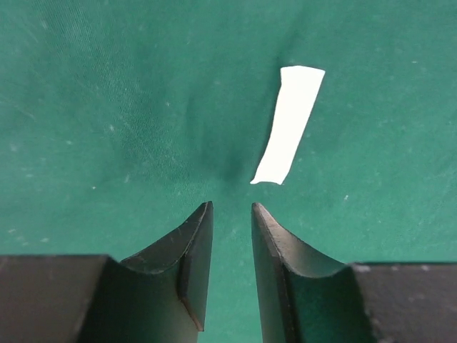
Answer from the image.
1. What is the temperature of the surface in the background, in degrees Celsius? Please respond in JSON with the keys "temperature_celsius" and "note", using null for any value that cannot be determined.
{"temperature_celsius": null, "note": "The temperature of the surface cannot be determined from a photograph."}
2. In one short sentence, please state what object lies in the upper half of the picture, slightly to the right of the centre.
It is a narrow white strip.
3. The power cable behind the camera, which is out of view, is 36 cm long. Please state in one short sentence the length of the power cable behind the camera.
The power cable is 36 cm long.
4. If I wanted my jaws lined up with the small white strip at (x=289, y=125), how far would I slide sideways? No need to be exact. Tell me briefly.
32 mm to the right.
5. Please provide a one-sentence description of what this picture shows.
A narrow white strip lies on a green surface, with two dark gripper fingers visible at the bottom of the picture.
